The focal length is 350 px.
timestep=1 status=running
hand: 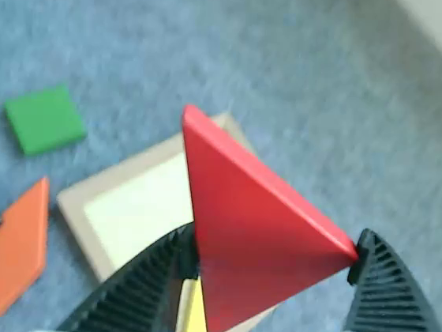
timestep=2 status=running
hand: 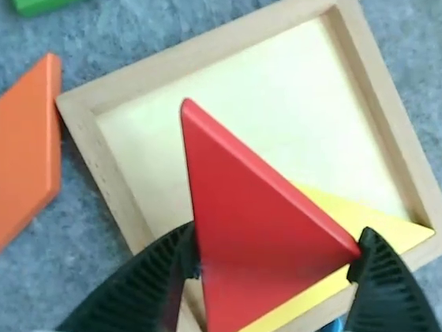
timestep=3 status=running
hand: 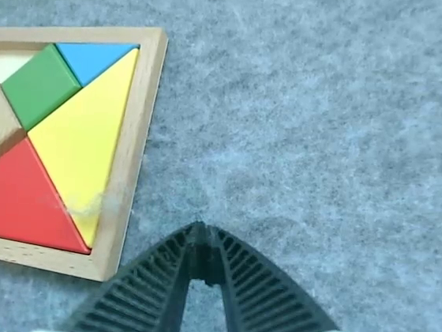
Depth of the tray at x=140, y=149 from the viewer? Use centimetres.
16.6
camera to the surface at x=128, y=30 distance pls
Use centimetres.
18.0
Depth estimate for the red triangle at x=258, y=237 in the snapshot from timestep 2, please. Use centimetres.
10.0
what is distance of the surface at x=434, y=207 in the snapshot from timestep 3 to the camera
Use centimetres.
13.5
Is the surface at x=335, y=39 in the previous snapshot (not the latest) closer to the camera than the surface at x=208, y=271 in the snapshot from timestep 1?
nope
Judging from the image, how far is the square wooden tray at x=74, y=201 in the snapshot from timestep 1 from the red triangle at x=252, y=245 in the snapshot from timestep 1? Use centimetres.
13.1
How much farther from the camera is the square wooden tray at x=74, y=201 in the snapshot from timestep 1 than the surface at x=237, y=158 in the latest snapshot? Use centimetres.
4.1
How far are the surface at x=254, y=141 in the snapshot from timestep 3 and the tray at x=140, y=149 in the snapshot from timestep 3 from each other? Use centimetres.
5.3
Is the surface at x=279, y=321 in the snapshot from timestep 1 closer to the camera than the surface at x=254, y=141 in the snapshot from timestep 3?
nope
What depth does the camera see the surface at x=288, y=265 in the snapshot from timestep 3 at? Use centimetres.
14.2
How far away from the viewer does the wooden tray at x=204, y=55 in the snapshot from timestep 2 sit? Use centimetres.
13.2
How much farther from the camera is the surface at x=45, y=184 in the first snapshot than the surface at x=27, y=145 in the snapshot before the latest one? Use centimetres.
7.8
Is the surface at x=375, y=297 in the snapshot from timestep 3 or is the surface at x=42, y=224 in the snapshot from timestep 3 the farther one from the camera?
surface at x=42, y=224 in the snapshot from timestep 3
